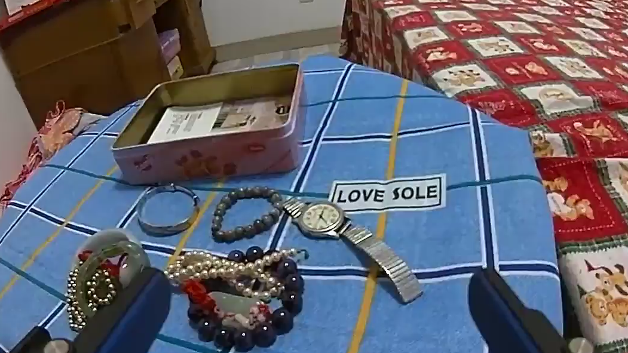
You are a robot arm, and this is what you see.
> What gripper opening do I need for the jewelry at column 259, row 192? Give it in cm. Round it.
roughly 6 cm
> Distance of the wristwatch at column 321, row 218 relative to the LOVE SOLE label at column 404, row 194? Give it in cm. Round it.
roughly 7 cm
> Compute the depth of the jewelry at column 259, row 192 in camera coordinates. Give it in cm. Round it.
roughly 32 cm
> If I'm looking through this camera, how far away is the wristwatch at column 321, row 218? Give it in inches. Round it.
roughly 11 in
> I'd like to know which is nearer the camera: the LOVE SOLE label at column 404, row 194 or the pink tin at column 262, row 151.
the LOVE SOLE label
